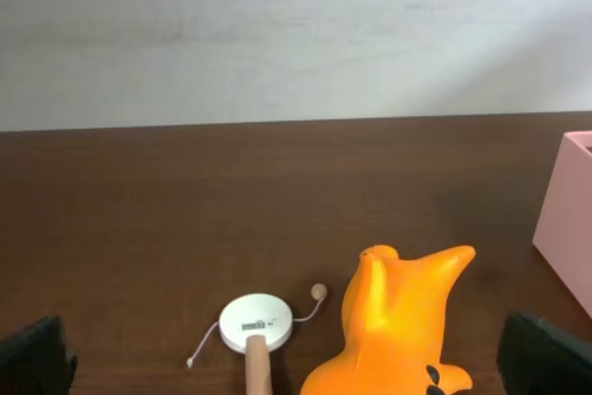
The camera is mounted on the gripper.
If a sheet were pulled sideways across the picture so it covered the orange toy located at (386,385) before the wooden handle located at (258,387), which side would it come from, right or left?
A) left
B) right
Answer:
B) right
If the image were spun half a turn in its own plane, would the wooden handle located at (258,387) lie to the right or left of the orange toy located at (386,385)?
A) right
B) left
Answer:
A) right
